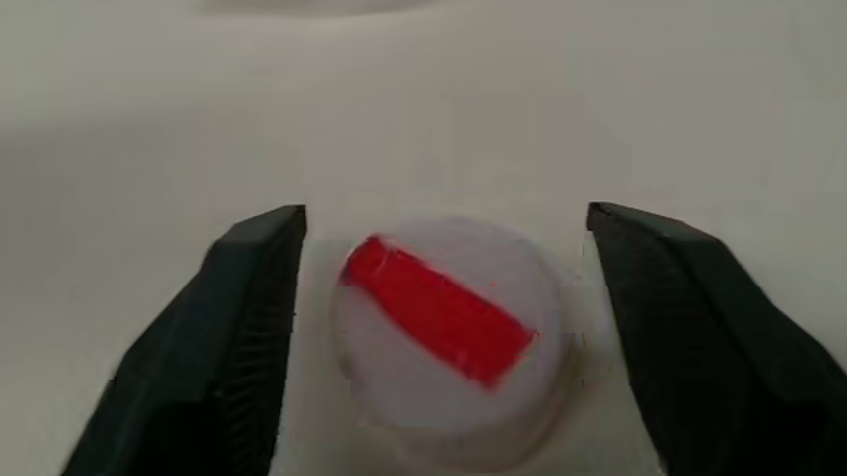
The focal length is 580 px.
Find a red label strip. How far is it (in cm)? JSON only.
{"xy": [453, 323], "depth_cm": 8.4}
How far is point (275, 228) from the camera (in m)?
0.084
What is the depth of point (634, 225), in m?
0.082
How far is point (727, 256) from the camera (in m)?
0.073
